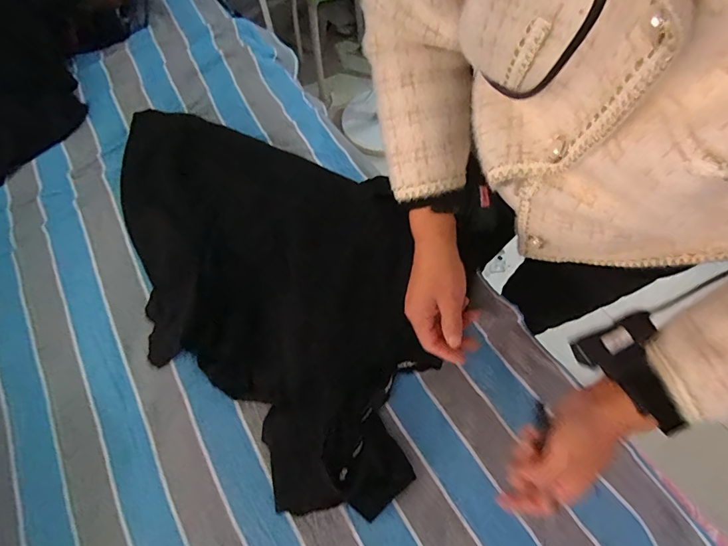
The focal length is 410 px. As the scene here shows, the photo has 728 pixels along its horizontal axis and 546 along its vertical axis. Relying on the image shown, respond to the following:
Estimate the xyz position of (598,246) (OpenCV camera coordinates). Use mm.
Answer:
(244, -28, 426)

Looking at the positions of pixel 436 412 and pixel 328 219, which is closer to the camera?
pixel 436 412

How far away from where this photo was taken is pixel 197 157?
69.4cm

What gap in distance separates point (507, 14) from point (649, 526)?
53.4 centimetres

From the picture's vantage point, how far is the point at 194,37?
2.731ft

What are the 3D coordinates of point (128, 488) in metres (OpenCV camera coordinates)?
(-0.282, 0.259, 0.492)

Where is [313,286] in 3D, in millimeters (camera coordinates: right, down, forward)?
(-71, 19, 575)

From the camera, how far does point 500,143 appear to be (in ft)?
1.103

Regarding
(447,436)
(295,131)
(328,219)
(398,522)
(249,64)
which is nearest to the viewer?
(398,522)

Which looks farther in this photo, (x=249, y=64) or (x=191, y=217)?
(x=249, y=64)

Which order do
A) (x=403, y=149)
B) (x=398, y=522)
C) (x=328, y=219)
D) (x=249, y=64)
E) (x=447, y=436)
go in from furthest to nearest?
(x=249, y=64), (x=328, y=219), (x=447, y=436), (x=398, y=522), (x=403, y=149)

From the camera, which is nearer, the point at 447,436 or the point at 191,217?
the point at 447,436

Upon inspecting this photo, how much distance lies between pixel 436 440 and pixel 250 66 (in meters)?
0.726

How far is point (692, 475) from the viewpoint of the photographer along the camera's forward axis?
1113 mm

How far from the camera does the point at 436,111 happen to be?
1.292 feet

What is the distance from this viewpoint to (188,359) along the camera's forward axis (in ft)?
1.736

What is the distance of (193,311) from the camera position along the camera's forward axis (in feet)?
1.799

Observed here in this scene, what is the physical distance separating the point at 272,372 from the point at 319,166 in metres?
0.340

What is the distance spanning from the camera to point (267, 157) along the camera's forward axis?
0.689 m

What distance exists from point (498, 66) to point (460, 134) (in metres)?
0.128

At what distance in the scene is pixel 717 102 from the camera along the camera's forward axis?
0.194 meters

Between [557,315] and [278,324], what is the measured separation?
0.568 meters

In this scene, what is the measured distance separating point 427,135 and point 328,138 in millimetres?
351
